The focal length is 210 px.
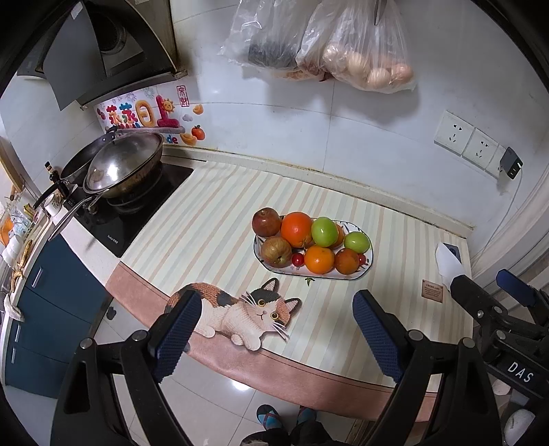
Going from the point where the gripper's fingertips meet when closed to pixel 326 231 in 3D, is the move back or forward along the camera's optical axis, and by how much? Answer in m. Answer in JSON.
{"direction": "forward", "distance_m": 0.276}

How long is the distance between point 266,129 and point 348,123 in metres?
0.229

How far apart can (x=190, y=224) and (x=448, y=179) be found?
2.360 ft

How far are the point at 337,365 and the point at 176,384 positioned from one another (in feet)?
3.450

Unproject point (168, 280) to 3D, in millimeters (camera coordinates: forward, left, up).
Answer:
(446, 257, -112)

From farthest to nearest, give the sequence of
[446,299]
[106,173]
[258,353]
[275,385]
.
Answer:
1. [106,173]
2. [446,299]
3. [258,353]
4. [275,385]

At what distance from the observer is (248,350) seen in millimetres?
359

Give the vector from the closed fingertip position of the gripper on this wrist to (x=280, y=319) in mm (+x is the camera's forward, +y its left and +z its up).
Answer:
(266, -10, -139)

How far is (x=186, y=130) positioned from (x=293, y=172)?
0.419 meters

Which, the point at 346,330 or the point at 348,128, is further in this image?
the point at 348,128

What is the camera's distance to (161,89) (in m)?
0.519

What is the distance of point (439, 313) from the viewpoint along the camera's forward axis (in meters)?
0.371

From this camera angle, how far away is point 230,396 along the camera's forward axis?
854mm

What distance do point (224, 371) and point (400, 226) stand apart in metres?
0.568

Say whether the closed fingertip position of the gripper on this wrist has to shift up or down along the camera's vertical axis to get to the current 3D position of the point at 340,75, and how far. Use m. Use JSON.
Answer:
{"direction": "up", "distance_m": 0.324}

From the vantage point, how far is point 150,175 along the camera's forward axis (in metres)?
0.550

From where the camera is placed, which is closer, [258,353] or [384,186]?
[258,353]

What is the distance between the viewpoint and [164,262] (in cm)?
47.5

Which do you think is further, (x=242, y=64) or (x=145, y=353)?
(x=242, y=64)

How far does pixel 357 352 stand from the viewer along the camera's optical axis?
0.346 metres

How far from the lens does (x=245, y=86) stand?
1.479 ft

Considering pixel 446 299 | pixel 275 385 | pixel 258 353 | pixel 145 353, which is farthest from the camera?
pixel 446 299

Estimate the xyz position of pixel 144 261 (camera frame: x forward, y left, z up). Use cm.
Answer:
(47.6, 34.9, -7.5)

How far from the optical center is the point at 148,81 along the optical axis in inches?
15.76

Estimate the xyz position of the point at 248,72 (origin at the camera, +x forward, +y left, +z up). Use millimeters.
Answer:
(413, 68, 402)

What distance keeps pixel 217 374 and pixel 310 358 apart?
87.2 centimetres

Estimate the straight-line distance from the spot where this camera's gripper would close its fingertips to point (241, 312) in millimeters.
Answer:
311
